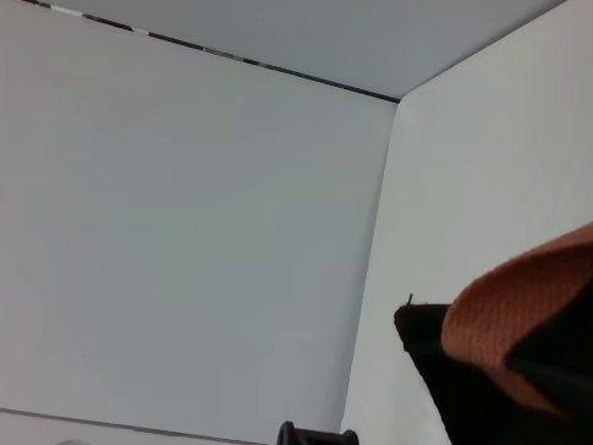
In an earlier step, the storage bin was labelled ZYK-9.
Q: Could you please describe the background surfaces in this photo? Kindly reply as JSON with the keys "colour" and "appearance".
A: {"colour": "pale grey and white", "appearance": "plain, smooth and flat"}
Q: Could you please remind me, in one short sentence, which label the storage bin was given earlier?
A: The storage bin was labelled ZYK-9.
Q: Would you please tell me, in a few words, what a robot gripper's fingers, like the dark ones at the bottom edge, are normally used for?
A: Grasping and holding objects
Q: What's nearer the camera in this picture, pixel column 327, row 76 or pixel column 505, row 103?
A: Should be pixel column 505, row 103.
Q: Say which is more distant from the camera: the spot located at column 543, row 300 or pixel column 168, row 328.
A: Probably pixel column 168, row 328.
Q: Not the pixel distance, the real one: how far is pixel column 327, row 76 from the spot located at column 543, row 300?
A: I get 59.0 centimetres.
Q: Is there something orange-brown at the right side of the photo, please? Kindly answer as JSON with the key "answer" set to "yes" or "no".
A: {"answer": "yes"}
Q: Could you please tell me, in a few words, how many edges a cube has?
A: Twelve edges
